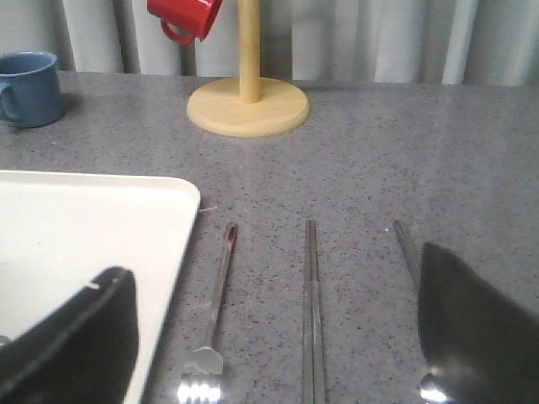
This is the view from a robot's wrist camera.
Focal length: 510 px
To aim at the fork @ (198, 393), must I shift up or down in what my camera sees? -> Camera frame says down.
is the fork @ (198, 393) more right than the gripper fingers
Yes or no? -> No
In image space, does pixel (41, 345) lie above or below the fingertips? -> In the picture, pixel (41, 345) is below the fingertips.
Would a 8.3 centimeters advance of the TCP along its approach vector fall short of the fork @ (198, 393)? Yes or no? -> Yes
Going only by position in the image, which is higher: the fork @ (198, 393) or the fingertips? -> In the image, the fingertips appear higher than the fork @ (198, 393).
